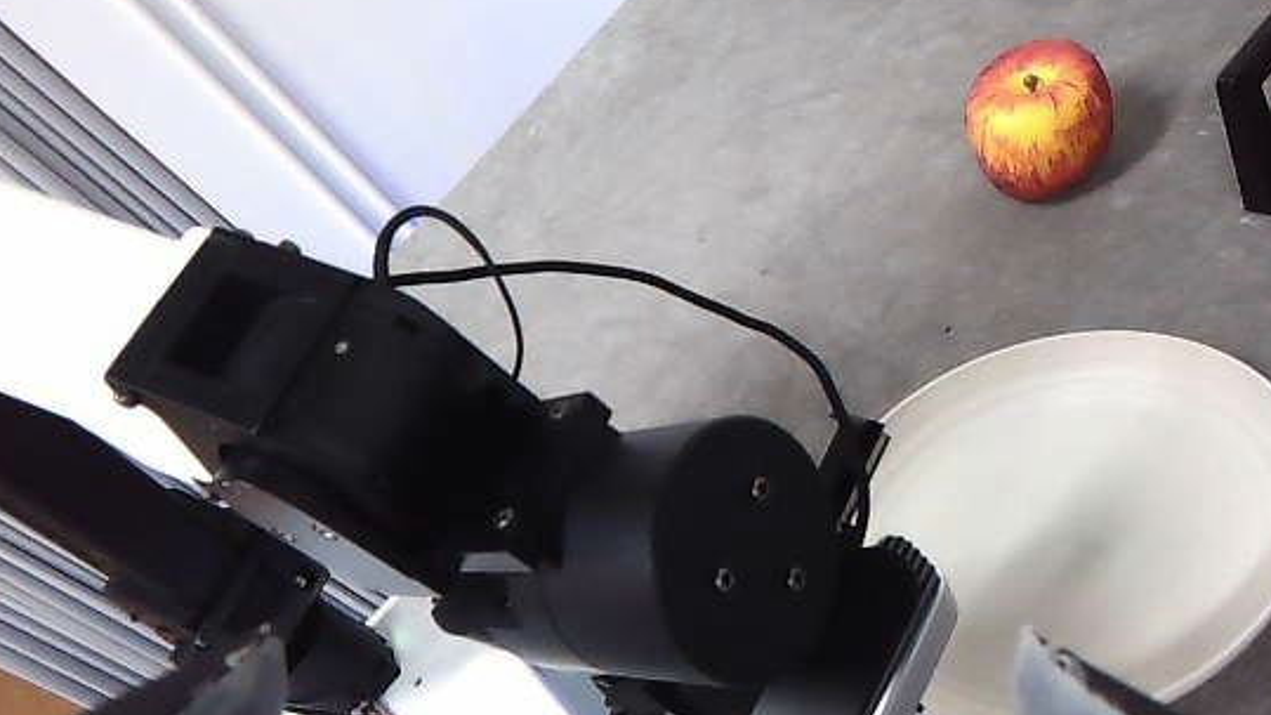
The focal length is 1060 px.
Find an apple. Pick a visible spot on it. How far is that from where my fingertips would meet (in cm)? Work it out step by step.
Where the fingertips would meet: pixel (673, 657), depth ≈ 13.4 cm
Apple: pixel (1043, 116), depth ≈ 51.6 cm
Forward = object depth - fingertip depth = 51.6 - 13.4 = 38.2 cm
Right of the fingertips ≈ 17.8 cm
Down from the fingertips ≈ -18.8 cm
Total distance = √(forward² + right² + down²) = √(38.2² + 17.8² + (-18.8)²) = 46.1 cm
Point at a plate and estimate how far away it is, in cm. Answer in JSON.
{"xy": [1128, 506], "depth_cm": 44.2}
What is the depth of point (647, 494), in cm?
22.9
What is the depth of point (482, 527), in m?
0.25
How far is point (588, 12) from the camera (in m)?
1.54
